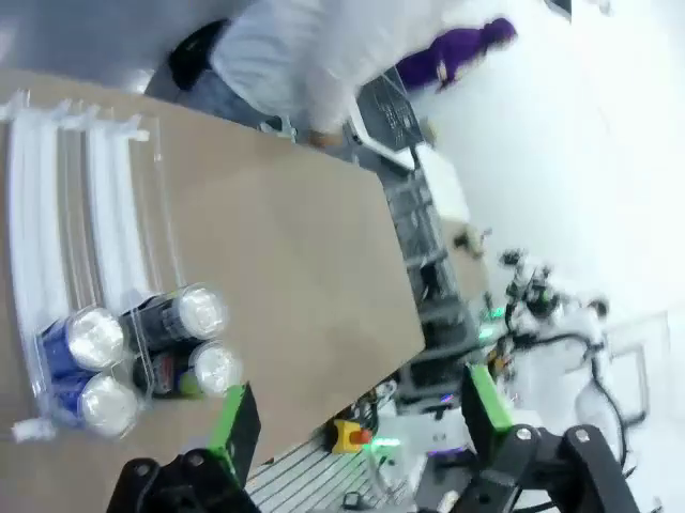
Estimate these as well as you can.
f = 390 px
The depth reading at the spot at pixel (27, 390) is 11.2 inches.
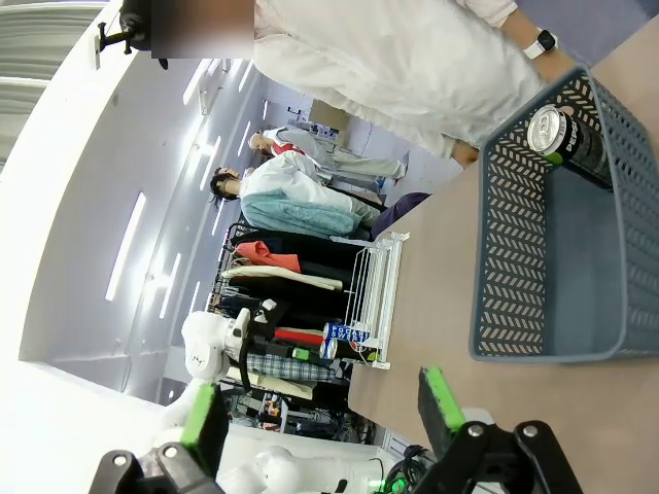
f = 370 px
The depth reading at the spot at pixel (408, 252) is 40.6 inches.
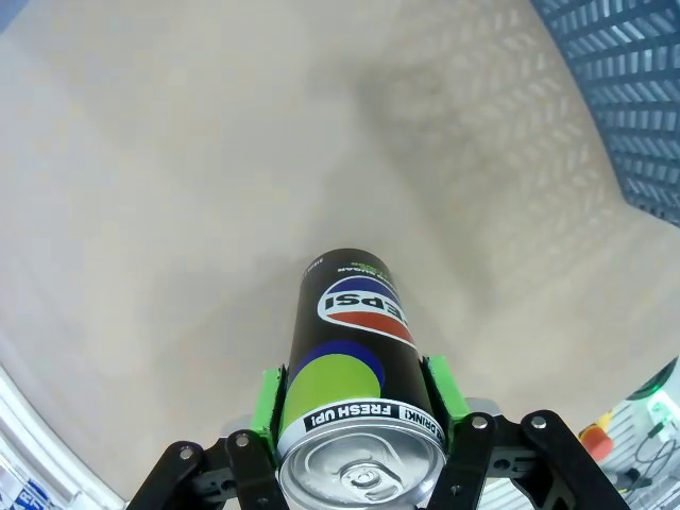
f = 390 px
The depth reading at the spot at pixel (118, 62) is 7.9 inches.
